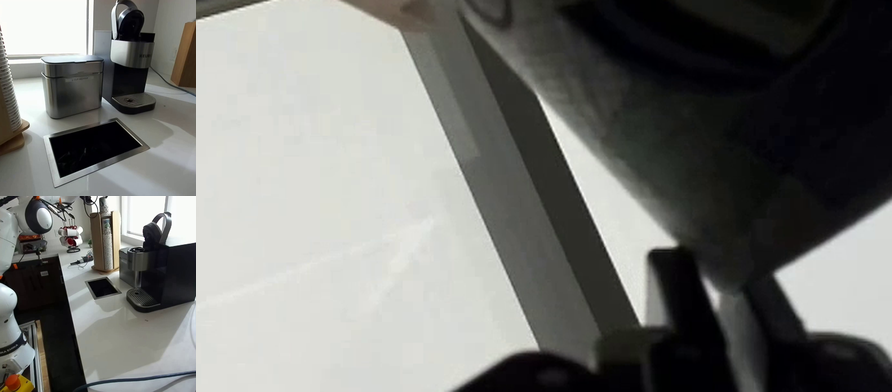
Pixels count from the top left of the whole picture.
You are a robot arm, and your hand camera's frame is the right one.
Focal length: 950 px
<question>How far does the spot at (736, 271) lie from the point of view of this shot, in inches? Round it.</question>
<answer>6 in</answer>
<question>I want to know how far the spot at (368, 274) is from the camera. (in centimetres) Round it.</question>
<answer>89 cm</answer>
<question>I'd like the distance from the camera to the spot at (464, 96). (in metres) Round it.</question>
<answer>0.96 m</answer>
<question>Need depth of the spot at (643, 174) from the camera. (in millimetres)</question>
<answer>142 mm</answer>
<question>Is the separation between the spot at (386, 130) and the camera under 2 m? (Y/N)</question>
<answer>Y</answer>
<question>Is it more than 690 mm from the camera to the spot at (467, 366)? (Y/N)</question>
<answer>Y</answer>
